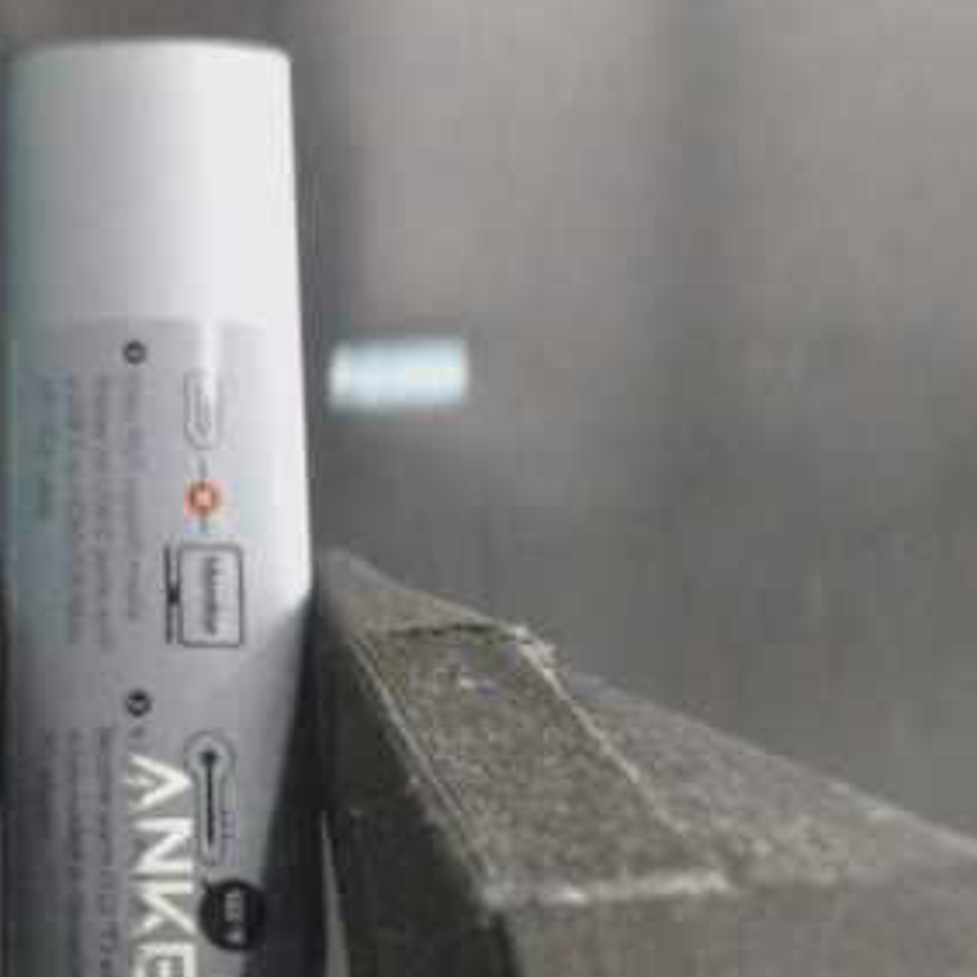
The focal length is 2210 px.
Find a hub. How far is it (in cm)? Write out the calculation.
Pixel: (161, 677)
Opposite edges: (6, 663), (304, 655)
Apparent size = √((304 − 6)² + (663 − 655)²) = 298 px
True size ≈ 2.0 cm
Distance from the camera = focal length × true size / apparent size = 2210 × 2.0 / 298 = 14.8 cm
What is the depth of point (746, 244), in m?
0.295
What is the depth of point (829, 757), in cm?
29.6
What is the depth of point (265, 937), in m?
0.142
